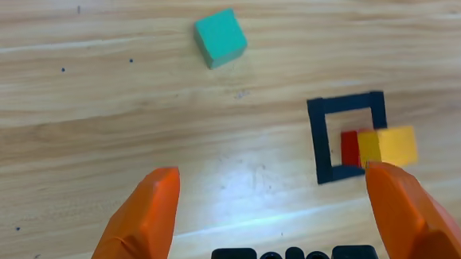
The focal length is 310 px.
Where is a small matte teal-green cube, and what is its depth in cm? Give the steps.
Pixel: (220, 38)
Opposite edges: (200, 47), (241, 28)
Span in pixels = √((241 − 200)² + (47 − 28)²) = 45 px
Real span ≈ 4.4 cm
Depth = focal length × real span / span in pixels = 310 × 4.4 / 45 = 30.3 cm
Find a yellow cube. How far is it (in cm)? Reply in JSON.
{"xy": [392, 145], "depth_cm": 30.6}
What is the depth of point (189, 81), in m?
0.342
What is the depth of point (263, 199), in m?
0.364
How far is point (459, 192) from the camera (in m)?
0.420
